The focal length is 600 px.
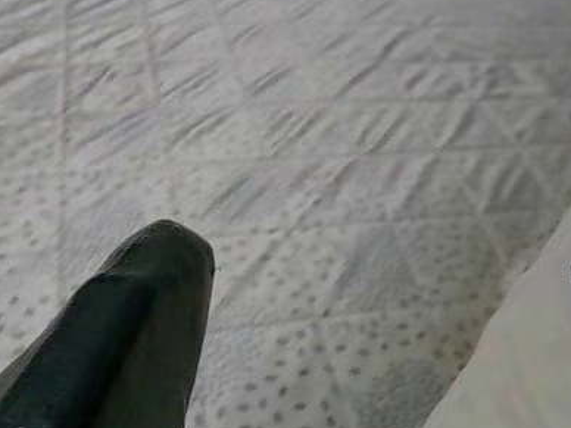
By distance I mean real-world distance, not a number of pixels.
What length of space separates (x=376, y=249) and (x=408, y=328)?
0.283ft

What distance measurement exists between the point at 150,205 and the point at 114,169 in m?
0.06

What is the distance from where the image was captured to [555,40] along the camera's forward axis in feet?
2.76

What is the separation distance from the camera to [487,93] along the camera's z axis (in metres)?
0.73

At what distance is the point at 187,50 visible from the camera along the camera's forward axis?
2.475 ft

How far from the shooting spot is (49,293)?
0.49 meters

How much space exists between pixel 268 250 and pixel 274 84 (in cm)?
26.2

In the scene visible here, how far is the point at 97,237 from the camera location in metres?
0.53

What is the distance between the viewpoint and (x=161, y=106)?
67.0cm

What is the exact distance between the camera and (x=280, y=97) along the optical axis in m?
0.69

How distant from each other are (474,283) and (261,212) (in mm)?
203

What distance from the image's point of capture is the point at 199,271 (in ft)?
0.32

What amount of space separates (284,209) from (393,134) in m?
0.17

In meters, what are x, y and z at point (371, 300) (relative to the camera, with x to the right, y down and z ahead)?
(0.072, 0.073, 0.492)

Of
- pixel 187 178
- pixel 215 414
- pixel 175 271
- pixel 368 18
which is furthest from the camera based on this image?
pixel 368 18

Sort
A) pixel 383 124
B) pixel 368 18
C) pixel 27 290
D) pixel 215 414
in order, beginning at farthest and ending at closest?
1. pixel 368 18
2. pixel 383 124
3. pixel 27 290
4. pixel 215 414

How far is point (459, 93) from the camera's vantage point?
72.4 cm

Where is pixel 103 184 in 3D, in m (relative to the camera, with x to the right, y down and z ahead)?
(-0.166, -0.027, 0.579)

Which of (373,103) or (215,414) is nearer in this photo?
(215,414)

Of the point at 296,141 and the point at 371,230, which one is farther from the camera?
the point at 296,141

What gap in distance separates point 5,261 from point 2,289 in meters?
0.03

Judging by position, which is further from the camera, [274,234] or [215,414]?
[274,234]

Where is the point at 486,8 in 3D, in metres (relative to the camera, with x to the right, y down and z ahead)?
(0.308, -0.316, 0.899)
